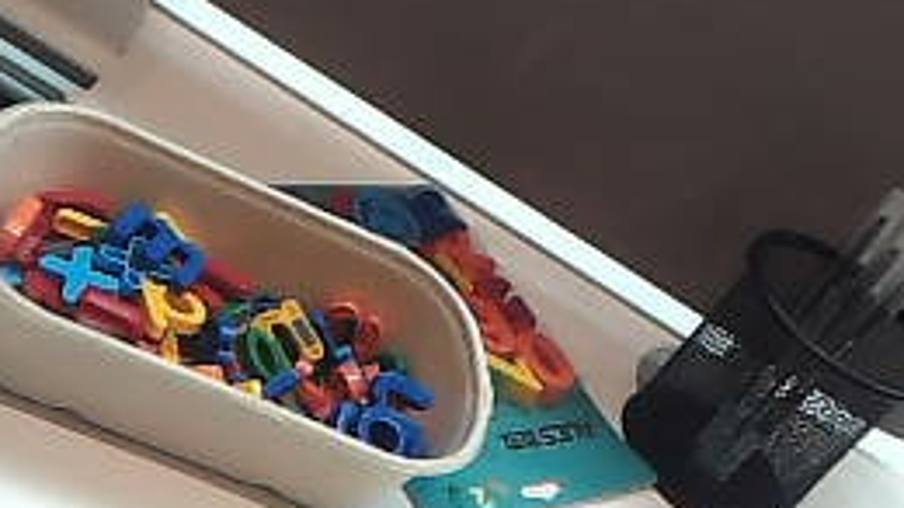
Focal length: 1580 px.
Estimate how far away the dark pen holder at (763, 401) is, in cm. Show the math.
Actual span ≈ 10.1 cm
Opposite edges: (676, 507), (838, 320)
Span in the image = √((838 − 676)² + (507 − 320)²) = 247 px
Depth = focal length × actual span / span in the image = 1580 × 10.1 / 247 = 64.6 cm
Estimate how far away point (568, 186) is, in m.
0.710
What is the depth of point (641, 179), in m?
0.700
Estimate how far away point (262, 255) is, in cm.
57.1
